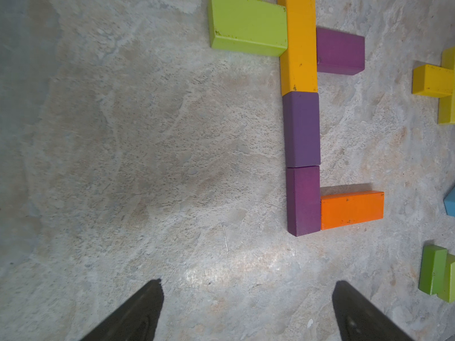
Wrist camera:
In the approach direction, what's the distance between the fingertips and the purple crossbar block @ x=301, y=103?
10.7 cm
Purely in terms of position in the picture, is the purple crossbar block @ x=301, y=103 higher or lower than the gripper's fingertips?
higher
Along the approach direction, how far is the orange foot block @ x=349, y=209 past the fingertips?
9.5 cm
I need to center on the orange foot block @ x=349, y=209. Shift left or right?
right
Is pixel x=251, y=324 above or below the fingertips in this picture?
below
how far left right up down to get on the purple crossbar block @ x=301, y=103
4.3 cm right, 6.9 cm up
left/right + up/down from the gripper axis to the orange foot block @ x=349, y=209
9.9 cm right, 2.3 cm down
